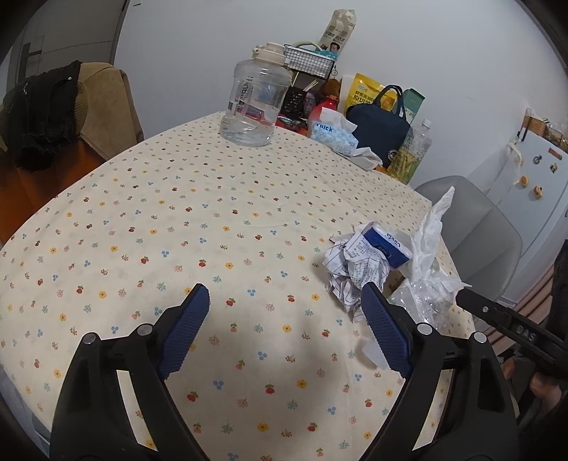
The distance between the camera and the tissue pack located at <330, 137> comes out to 555 millimetres.
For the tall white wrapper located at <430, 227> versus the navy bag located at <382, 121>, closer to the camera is the tall white wrapper.
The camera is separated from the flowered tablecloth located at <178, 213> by 227 millimetres.
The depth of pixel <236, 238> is 229 millimetres.
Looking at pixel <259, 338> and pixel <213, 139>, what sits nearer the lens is pixel <259, 338>.
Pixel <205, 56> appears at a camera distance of 822 millimetres.
